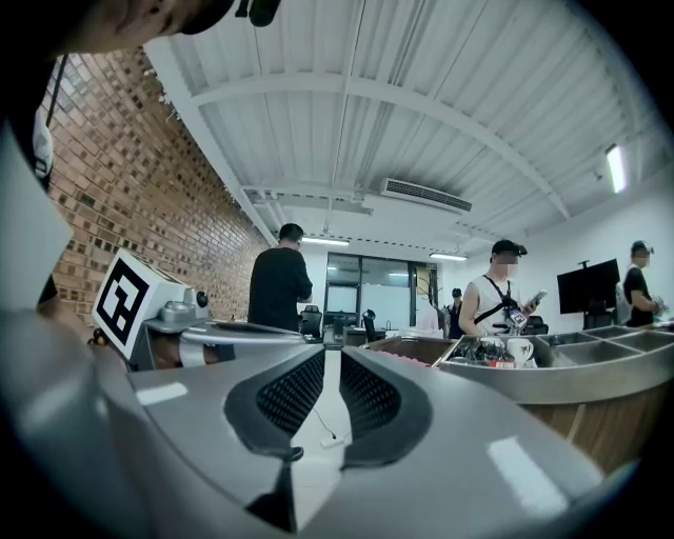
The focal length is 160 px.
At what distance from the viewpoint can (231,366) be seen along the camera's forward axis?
0.058m

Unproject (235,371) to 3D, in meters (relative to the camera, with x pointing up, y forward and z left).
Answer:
(-0.051, 0.056, 0.046)

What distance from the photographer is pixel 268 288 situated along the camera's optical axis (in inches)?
40.39

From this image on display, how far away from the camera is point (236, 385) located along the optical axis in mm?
46

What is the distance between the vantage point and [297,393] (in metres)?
0.070

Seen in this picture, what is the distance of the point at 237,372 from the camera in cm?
5.5

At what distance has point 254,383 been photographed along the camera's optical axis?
5.1 cm

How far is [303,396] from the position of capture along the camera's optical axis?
0.246 feet

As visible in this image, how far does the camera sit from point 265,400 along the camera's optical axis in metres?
0.049

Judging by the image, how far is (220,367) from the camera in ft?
0.176
